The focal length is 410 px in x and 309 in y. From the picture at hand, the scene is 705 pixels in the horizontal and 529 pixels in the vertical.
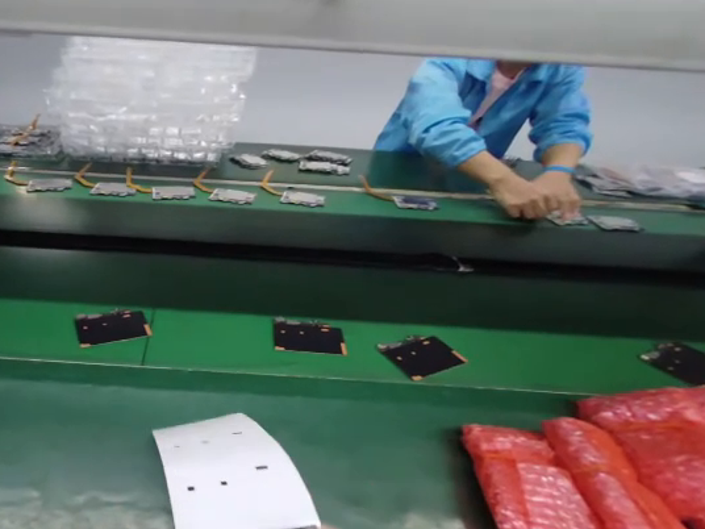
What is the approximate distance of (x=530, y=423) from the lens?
0.530 metres

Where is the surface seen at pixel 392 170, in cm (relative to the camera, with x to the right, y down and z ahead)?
(9.8, -36.7, 142.1)

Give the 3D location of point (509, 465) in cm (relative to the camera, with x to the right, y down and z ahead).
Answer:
(14.3, 25.4, 44.8)

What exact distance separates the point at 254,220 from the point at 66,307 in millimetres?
447

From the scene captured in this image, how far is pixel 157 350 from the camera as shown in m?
0.458

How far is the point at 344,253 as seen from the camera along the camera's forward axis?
84.6cm

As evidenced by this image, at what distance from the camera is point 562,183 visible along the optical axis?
1172mm

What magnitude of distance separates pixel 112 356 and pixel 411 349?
39.6 cm

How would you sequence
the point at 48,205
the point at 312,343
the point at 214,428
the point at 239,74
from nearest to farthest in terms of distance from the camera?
the point at 214,428 < the point at 312,343 < the point at 48,205 < the point at 239,74

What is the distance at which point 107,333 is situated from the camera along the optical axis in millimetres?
455

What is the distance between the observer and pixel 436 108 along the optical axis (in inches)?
44.16

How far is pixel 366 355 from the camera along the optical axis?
56.7 cm

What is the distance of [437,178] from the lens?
1402mm

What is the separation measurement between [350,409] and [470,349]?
0.244 metres

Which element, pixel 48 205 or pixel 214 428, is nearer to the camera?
pixel 214 428

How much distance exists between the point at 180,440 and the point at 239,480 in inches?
3.03

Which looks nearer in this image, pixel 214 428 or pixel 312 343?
pixel 214 428

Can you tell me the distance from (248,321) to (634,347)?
563mm

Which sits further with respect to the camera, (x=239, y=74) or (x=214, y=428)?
(x=239, y=74)

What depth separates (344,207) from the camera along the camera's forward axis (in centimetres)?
94.5

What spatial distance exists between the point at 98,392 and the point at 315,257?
21.18 inches

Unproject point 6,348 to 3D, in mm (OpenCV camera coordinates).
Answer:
(-405, 131, 385)

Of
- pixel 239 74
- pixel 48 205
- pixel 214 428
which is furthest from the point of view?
pixel 239 74
